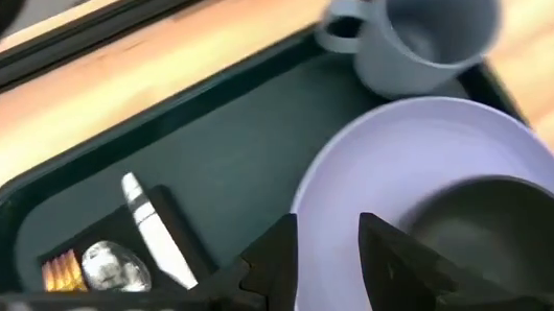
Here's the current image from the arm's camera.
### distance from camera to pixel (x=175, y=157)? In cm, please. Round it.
Around 30 centimetres

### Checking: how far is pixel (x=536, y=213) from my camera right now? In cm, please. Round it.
Around 22 centimetres

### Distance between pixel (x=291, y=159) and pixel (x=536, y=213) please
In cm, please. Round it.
Around 19 centimetres

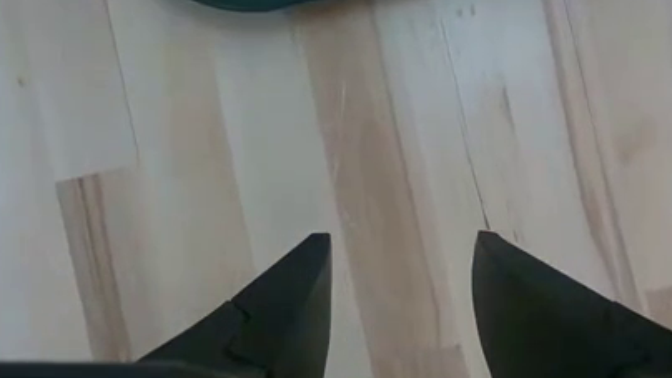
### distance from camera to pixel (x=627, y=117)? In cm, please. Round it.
Around 24 centimetres

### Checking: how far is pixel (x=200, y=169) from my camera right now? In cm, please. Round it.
Around 26 centimetres

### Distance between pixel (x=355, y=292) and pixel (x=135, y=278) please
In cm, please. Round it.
Around 10 centimetres

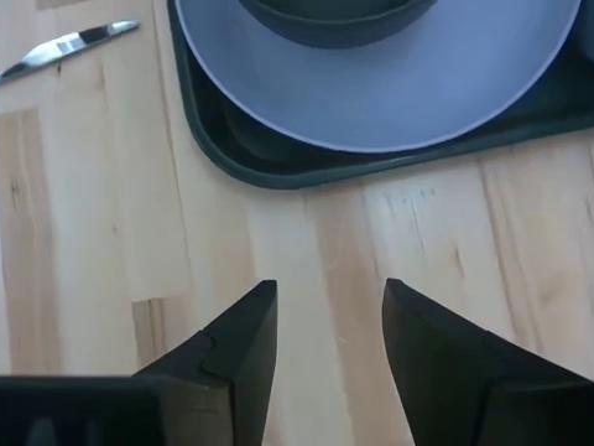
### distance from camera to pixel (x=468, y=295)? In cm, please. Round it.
Around 25 centimetres

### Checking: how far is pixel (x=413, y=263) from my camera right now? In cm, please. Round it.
Around 26 centimetres

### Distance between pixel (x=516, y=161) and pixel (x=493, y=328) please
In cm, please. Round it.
Around 11 centimetres

